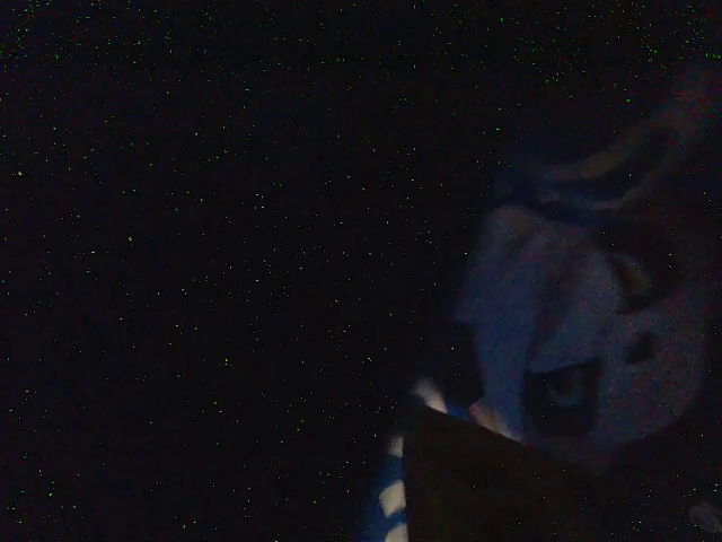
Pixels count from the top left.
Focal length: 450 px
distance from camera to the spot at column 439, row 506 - 6cm
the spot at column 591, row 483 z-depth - 6cm
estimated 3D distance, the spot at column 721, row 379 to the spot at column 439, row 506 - 7cm
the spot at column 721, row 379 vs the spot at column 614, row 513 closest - the spot at column 614, row 513
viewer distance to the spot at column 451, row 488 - 6cm
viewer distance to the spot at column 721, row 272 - 9cm
